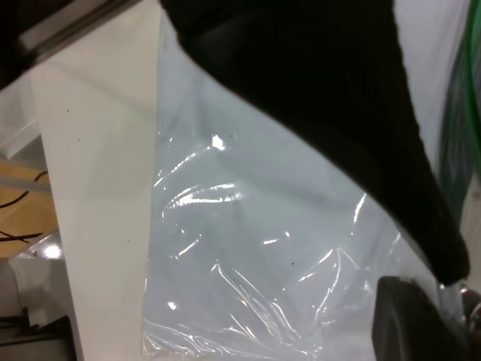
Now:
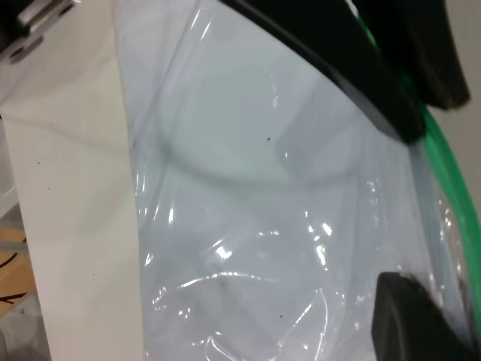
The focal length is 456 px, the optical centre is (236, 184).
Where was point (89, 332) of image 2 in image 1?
[126, 312]
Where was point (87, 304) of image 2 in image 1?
[125, 283]
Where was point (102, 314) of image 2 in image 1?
[141, 296]
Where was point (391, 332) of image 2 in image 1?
on the gripper
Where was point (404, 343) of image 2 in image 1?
on the gripper
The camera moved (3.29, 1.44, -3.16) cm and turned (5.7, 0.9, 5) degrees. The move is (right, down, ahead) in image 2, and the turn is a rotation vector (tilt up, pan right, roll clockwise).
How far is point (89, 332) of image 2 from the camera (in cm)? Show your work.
Match in image 1: (126, 312)
Lens distortion: small
Without the rotation = (126, 312) rotated by (-5.7, -0.9, -5) degrees = (128, 373)
Shift in y = 373 - 332 = 41 px
Pixels from centre = 373 - 184 = 189 px
Depth = (focal length * move down - pixels from centre * move ahead) / shift = (456 * 1.44 - 189 * (-3.16)) / 41 = (656.64 - (-597.24)) / 41 = 1253.88 / 41 = 30.6 cm
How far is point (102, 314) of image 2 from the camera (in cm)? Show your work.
Match in image 1: (141, 296)
Lens distortion: small
Without the rotation = (141, 296) rotated by (-5.7, -0.9, -5) degrees = (143, 354)
Shift in x = 143 - 102 = 41 px
Pixels from centre = 143 - 236 = -93 px
Depth = (focal length * move right - pixels from centre * move ahead) / shift = (456 * 3.29 - (-93) * (-3.16)) / 41 = (1500.24 - 293.88) / 41 = 1206.36 / 41 = 29.4 cm
